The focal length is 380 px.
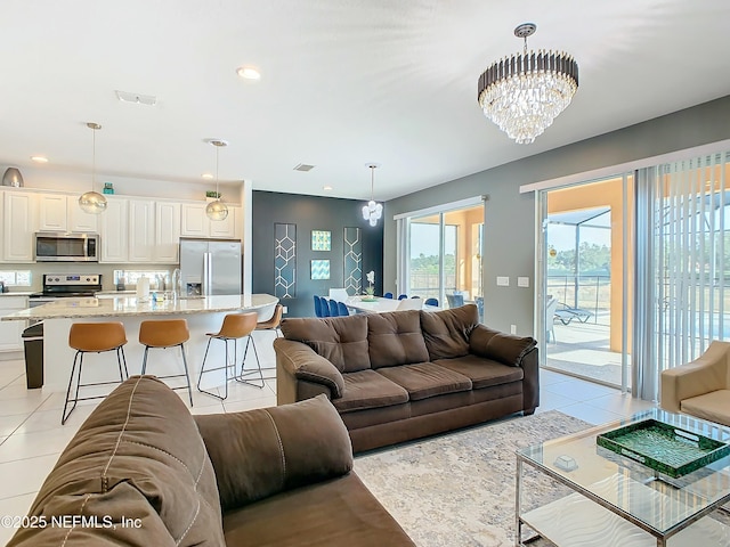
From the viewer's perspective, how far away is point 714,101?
337 centimetres

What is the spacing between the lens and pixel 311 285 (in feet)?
26.6

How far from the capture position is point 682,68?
9.39ft

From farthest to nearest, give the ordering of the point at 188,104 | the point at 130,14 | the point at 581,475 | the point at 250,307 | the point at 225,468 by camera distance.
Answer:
the point at 250,307, the point at 188,104, the point at 130,14, the point at 581,475, the point at 225,468

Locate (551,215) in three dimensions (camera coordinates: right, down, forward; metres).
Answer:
(2.49, -0.77, 5.06)

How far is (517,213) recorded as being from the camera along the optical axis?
17.4ft

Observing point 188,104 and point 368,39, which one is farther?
point 188,104

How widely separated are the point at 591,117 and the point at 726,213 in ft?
4.77

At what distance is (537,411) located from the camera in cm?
344

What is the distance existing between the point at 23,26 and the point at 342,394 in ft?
10.2

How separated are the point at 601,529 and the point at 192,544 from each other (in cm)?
181

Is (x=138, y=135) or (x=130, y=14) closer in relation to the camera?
(x=130, y=14)

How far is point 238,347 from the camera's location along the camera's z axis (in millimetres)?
4578

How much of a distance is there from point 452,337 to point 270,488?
2563 millimetres

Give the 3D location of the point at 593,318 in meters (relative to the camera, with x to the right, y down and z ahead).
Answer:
(2.98, 0.59, 4.94)

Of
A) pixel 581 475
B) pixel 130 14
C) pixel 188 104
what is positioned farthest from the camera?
pixel 188 104

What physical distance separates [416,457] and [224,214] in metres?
4.02

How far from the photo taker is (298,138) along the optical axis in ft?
14.6

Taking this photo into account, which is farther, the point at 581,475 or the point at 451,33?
the point at 451,33

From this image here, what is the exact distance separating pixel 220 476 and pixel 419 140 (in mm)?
4098

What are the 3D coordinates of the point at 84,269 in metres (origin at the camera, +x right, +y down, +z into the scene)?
(-4.58, -0.07, 6.19)

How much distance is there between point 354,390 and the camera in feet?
8.75

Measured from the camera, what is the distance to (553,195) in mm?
5074
